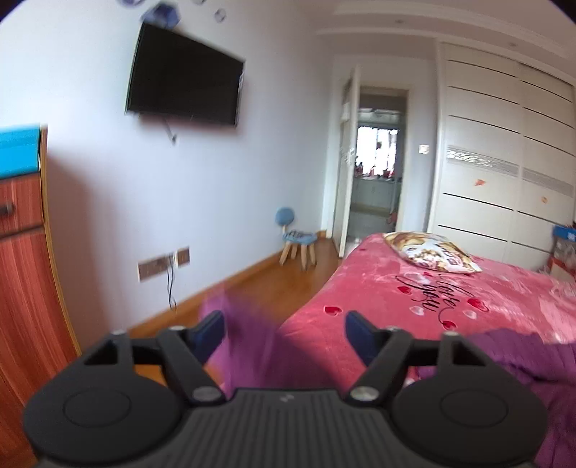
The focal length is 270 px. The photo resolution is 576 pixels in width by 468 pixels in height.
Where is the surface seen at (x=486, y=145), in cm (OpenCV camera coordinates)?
(174.5, -91.4, 168.7)

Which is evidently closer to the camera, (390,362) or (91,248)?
(390,362)

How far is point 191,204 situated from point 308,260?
1.171 meters

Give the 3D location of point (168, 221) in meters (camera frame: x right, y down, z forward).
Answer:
(-0.545, -0.138, 1.177)

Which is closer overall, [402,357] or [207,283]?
[402,357]

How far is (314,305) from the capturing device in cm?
61.8

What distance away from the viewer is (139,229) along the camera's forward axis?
3.391ft

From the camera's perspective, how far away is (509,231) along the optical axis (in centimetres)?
173.1

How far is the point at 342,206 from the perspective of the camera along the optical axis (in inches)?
95.49

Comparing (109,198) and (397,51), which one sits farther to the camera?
(397,51)

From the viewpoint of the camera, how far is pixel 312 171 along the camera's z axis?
7.854 feet

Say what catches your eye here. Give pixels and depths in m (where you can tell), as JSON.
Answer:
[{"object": "patterned pillow", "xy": [428, 252], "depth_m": 0.931}, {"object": "wooden cabinet", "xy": [25, 269]}, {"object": "pink bed", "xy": [395, 299], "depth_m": 0.666}, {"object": "open doorway", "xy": [376, 179], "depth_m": 2.970}, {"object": "wall television", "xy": [183, 75], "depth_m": 0.943}, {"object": "small blue stool", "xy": [297, 241], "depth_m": 2.041}]

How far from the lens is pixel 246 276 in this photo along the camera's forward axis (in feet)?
5.962

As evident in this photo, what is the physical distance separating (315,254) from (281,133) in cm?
108.3

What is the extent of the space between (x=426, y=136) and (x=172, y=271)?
8.114 ft

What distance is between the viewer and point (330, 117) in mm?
2562

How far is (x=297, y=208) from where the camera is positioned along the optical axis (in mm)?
2273

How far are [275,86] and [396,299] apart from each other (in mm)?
1684
